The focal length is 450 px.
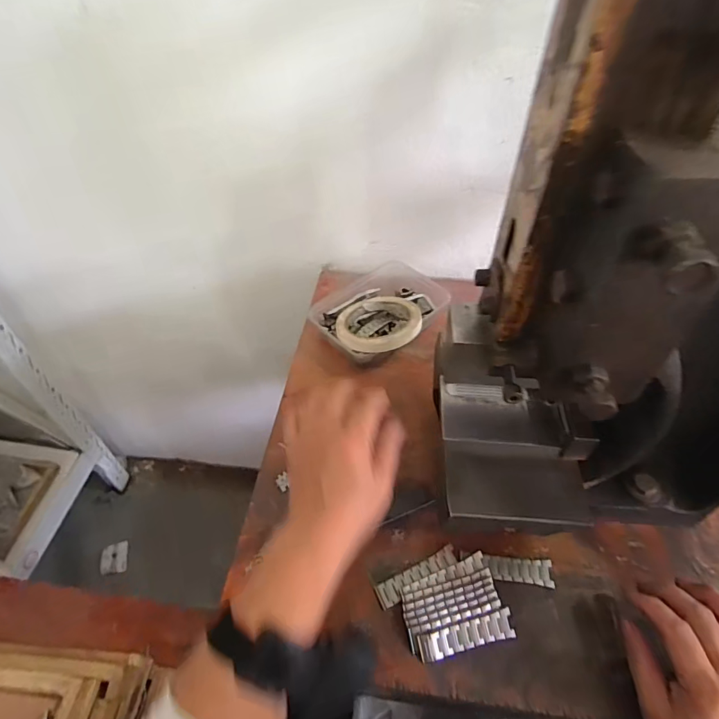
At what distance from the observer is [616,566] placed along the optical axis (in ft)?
1.30

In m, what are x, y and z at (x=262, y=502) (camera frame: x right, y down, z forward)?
(-0.097, 0.142, 0.445)

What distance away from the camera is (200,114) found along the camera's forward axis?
1.780 feet

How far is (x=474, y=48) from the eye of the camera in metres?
0.46

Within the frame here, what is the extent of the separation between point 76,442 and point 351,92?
948 millimetres

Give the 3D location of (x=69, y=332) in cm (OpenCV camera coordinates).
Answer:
(-63.0, -5.8, 97.1)

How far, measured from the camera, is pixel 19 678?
0.32 meters

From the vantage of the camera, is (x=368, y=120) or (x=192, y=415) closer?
(x=368, y=120)

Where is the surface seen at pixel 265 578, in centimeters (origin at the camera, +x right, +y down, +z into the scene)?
(-6.1, 14.3, 29.2)

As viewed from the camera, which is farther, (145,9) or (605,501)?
(145,9)

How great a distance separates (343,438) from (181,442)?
39.45 inches

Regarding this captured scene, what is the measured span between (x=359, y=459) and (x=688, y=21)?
10.75 inches

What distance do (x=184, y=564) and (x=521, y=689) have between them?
1039 millimetres

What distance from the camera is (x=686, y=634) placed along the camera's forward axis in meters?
0.31

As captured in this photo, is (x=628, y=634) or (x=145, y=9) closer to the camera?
(x=628, y=634)

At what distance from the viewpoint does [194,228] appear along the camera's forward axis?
647mm

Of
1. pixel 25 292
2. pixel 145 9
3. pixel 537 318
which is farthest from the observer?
pixel 25 292

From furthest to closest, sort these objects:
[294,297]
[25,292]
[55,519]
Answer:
[55,519] > [25,292] > [294,297]

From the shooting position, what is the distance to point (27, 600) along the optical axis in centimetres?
56.5

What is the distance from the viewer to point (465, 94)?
0.49 metres

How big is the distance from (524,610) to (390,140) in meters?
0.52

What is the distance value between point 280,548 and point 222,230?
1.599 feet

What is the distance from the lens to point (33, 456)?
0.98 metres
